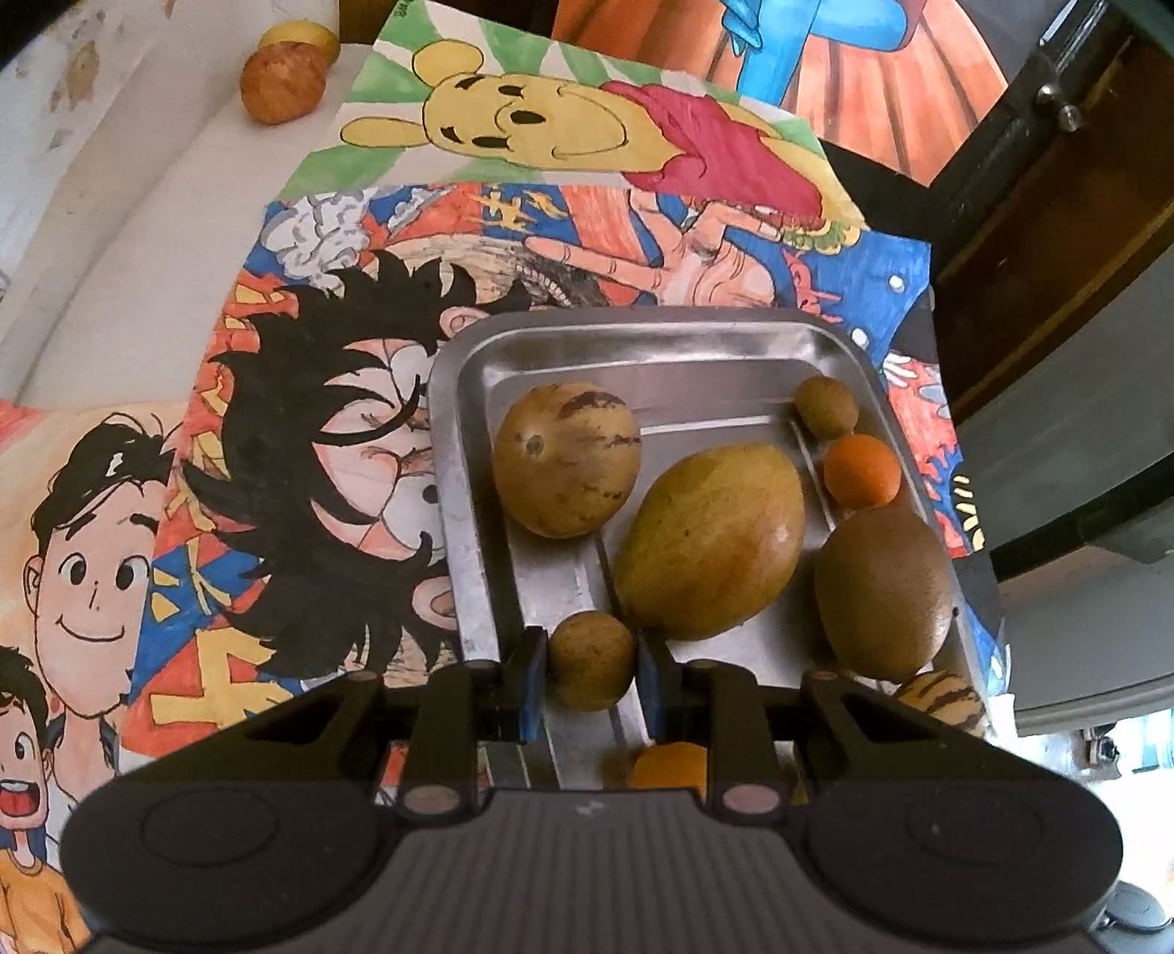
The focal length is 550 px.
The steel tray at (459,470) is where the green-yellow mango has to end up. Which way does it move, left or right?

left

Which side of the orange at (861,470) is the steel tray at (459,470) on in the image, left or right?

left

in this photo, which way does the big brown fruit at (881,591) have to slide to end up at the small round brown fruit at (591,654): right or left?

left

Which direction, right or left, would a robot push the orange at (861,470) to get it to the striped round fruit at (566,459)?

left

Compared to the striped round fruit at (566,459), which way vertically is the small round brown fruit at (591,654) in the image, down or up?

down

Down or up in the picture: which way must the orange at (861,470) go to end up at the small round brown fruit at (591,654)?

down

Is the width of the striped round fruit at (566,459) smaller than 20 millimeters?

no

